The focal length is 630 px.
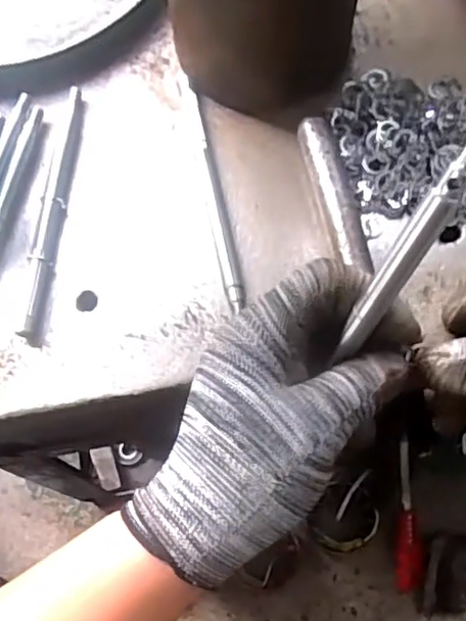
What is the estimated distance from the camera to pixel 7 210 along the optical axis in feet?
1.37

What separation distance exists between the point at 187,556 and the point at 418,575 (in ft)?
1.89

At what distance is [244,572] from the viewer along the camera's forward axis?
0.71 m

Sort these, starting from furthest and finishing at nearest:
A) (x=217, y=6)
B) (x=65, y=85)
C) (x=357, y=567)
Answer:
(x=357, y=567) → (x=65, y=85) → (x=217, y=6)

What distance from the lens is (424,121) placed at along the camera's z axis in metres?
0.42

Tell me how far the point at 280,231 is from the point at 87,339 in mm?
136

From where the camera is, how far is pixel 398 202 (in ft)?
1.36

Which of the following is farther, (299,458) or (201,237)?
(201,237)

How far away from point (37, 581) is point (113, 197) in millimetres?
254

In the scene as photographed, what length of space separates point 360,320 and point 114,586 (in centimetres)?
15.0

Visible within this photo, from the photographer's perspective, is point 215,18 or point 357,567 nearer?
point 215,18

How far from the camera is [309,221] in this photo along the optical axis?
1.385 ft

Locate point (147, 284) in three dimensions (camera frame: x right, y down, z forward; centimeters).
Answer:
(-5.4, -1.2, 40.6)

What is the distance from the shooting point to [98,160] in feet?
1.44

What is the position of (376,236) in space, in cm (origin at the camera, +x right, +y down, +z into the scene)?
(8.6, -3.9, 41.3)

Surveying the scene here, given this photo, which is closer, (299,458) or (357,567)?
(299,458)

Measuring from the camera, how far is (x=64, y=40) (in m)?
0.44

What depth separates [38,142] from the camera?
43.7cm

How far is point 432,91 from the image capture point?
0.45 metres

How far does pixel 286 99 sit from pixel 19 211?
177 millimetres

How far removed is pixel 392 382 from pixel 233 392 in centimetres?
7.2

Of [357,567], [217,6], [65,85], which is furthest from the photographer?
[357,567]

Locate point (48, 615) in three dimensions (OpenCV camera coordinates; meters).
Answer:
(-0.078, 0.128, 0.240)
